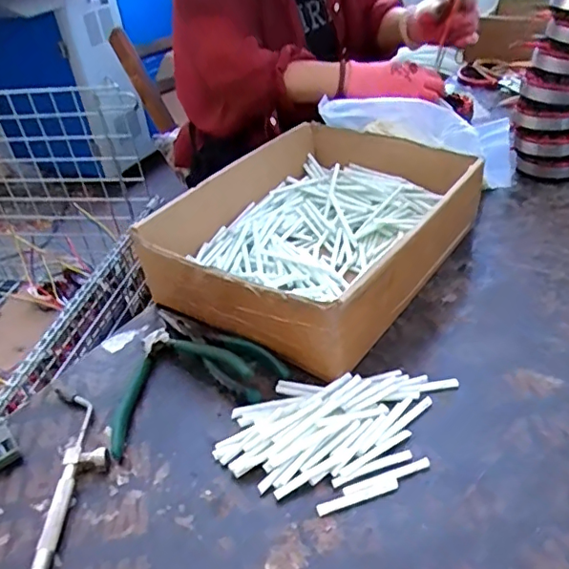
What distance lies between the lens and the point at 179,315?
1.787 ft

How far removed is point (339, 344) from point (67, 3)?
1700 mm

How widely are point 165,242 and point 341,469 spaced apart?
31.7 cm

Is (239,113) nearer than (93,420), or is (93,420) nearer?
(93,420)

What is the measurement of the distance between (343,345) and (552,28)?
1.644 feet

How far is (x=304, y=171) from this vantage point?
70.9 centimetres

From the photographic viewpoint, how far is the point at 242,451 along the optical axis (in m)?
0.41

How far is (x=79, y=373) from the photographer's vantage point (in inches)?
19.67

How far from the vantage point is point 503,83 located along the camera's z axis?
3.275 ft

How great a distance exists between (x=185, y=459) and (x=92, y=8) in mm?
1765

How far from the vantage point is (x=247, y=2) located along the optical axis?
846 millimetres

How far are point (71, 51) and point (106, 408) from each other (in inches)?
65.42

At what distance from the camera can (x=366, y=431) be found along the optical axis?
0.42 meters

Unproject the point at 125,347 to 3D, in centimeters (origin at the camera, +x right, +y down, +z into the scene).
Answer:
(-15.2, 6.0, 52.1)

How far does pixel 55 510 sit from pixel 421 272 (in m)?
0.38

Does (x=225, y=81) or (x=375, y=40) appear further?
(x=375, y=40)

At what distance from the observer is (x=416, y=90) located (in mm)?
831

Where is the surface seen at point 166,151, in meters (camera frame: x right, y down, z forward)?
(-0.253, -0.285, 1.165)

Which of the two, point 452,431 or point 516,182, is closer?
point 452,431

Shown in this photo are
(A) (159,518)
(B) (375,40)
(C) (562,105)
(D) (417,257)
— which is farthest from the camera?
(B) (375,40)

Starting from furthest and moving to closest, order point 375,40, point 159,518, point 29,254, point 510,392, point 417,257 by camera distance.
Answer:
point 29,254 > point 375,40 > point 417,257 > point 510,392 > point 159,518

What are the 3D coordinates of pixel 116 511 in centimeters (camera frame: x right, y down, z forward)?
(-12.0, 16.3, 39.0)

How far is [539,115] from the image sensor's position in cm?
68.9
